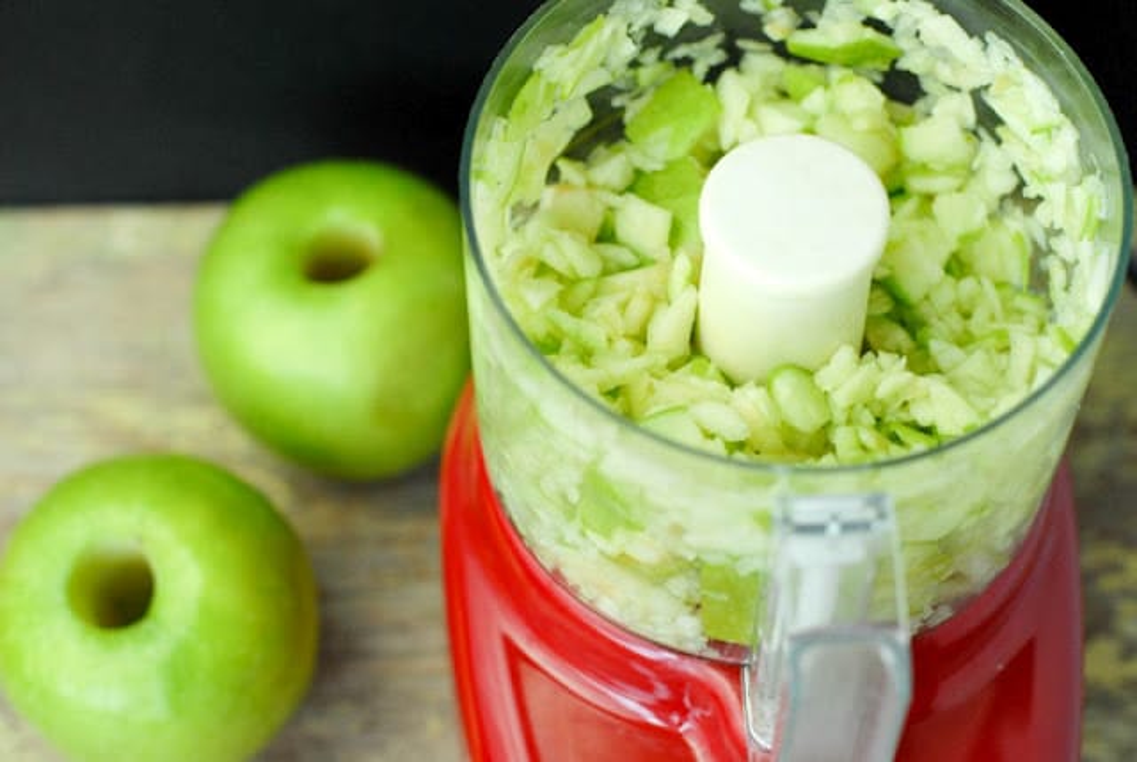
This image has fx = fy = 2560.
At what distance from the camera does the green apple at (x=336, y=317) appear in centimeters?
About 62.0 cm
In this picture, how far from the camera is the apple stem hole at (x=111, y=587) in centimeters?
About 60.7 cm
What's the camera depth reading for the spot at (x=201, y=32) in centimeters?
About 65.7 cm
From the camera's point of view, which is nearer: the spot at (x=818, y=329) or the spot at (x=38, y=544)?
The spot at (x=818, y=329)
Range to the spot at (x=844, y=377) in centimeters?
About 51.6 cm
Any idea how far the spot at (x=818, y=329) is from the apple stem hole at (x=111, y=587) in centimeters?
About 19.2 cm
What's the straight distance from the spot at (x=201, y=32) over to the green apple at (x=336, y=317) in centimeters?
About 9.1 cm
